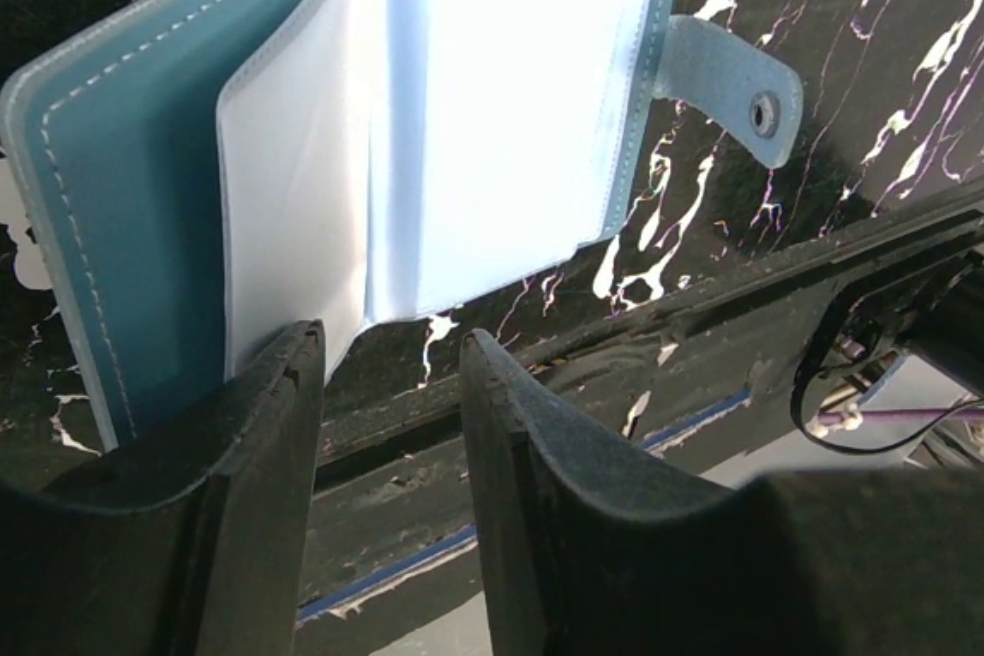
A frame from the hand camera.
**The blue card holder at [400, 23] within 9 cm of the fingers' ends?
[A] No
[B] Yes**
B

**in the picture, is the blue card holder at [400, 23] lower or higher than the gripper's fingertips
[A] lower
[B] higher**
B

